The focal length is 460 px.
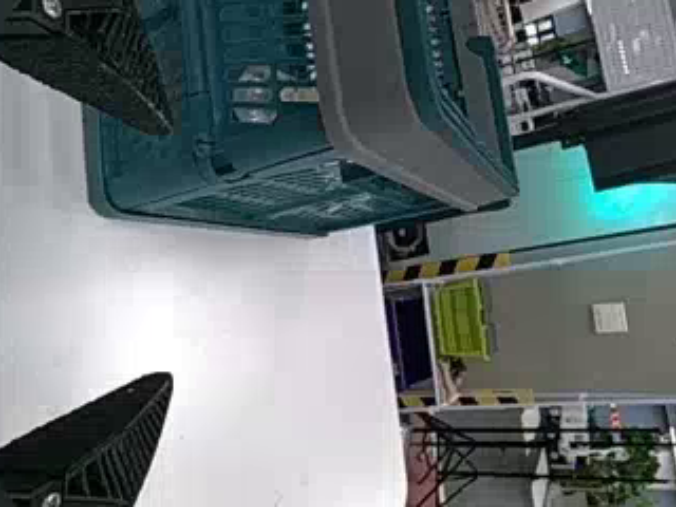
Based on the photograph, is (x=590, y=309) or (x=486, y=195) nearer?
(x=486, y=195)

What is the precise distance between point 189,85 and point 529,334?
2.094 metres

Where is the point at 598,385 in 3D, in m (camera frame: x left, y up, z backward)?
(-1.123, -0.569, -1.917)

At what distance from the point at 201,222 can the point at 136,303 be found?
86 mm

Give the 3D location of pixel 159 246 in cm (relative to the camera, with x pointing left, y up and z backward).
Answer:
(13.9, 0.6, -36.3)

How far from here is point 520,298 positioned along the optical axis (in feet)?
6.873

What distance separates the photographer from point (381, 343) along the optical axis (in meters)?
0.707

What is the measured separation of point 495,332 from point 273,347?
71.19 inches

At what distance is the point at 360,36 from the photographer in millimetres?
221

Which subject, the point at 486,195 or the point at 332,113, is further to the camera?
the point at 486,195

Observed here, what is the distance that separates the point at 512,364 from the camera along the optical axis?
209.8 cm

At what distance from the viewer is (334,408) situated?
0.560m

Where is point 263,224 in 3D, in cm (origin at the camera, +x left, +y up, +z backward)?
(7.3, 2.8, -45.4)

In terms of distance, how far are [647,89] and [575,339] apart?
110.7 cm

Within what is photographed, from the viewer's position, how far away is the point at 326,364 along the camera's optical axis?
556 millimetres

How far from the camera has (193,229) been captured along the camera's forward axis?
399mm

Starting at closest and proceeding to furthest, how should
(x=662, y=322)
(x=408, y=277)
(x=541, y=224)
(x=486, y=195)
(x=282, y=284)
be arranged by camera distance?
(x=486, y=195), (x=282, y=284), (x=662, y=322), (x=541, y=224), (x=408, y=277)

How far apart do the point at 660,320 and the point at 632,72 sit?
1.063 m

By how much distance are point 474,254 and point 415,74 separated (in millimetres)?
2137

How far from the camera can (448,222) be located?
232.1cm

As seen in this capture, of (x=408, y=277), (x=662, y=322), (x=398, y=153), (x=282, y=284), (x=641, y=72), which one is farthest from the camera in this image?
(x=408, y=277)

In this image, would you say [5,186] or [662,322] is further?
[662,322]

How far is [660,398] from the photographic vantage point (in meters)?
1.767
